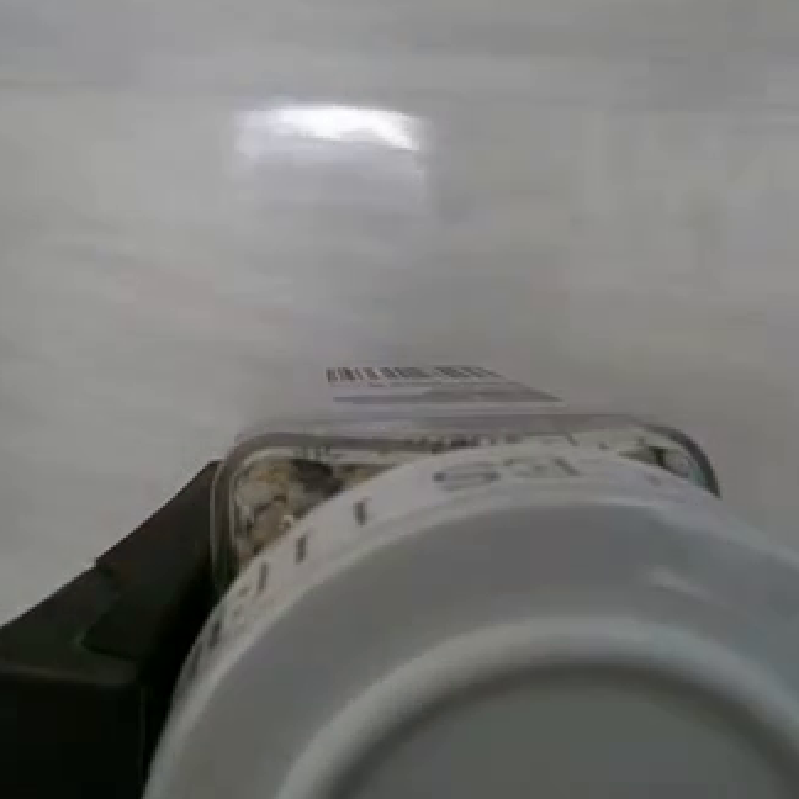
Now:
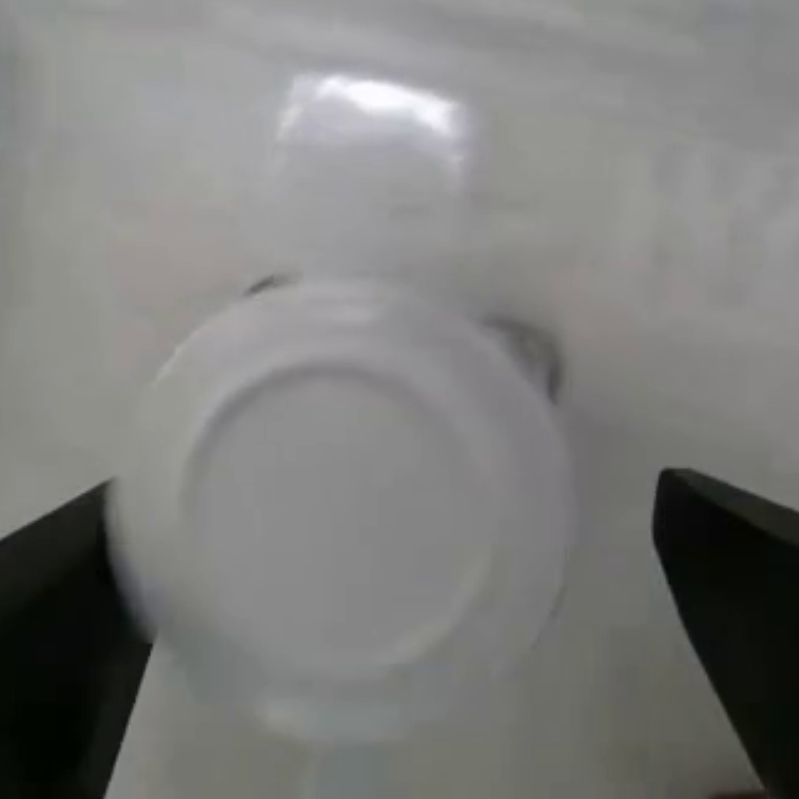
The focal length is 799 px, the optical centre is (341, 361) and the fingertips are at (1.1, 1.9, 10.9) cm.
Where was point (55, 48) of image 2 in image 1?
out of view
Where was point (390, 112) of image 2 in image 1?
[349, 135]
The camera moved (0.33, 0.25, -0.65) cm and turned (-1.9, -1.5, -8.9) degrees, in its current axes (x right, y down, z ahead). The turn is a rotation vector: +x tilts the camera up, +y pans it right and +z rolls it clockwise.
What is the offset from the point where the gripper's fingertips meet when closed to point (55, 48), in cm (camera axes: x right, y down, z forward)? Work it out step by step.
Same point in image 1: out of view, so can't triangulate
Estimated depth ≈ 19.1 cm
Right of the camera = (x − centre x) × depth ÷ focal length = (55 − 341) × 19.1 ÷ 799 = -6.8 cm
Down from the camera = (y − centre y) × depth ÷ focal length = (48 − 361) × 19.1 ÷ 799 = -7.5 cm
From the fingertips = (right, down, depth) − fingertips = (-6.8, -7.5, 19.1) − (1.1, 1.9, 10.9) = (-7.9, -9.4, 8.2) cm
Would closing now pinch that exact spot? no
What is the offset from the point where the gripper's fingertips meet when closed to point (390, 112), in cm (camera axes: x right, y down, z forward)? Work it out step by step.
Same point in image 1: (349, 135)
Lens distortion: small
With the camera's turn undone = (349, 135) rotated by (1.9, 1.5, 8.9) degrees = (407, 112)
Parallax in x = 407 − 390 = 17 px
Pixels from centre = 407 − 341 = 66 px
Depth = (focal length × move right − pixels from centre × move ahead) ÷ parallax = (799 × 0.33 − 66 × (-0.65)) ÷ 17 = (263.67 − (-42.9)) ÷ 17 = 306.57 ÷ 17 = 18.0 cm
Right of the camera = (x − centre x) × depth ÷ focal length = (390 − 341) × 18.0 ÷ 799 = 1.1 cm
Down from the camera = (y − centre y) × depth ÷ focal length = (112 − 361) × 18.0 ÷ 799 = -5.6 cm
From the fingertips = (right, down, depth) − fingertips = (1.1, -5.6, 18.0) − (1.1, 1.9, 10.9) = (0.0, -7.5, 7.1) cm
Would closing now pinch that exact spot? no
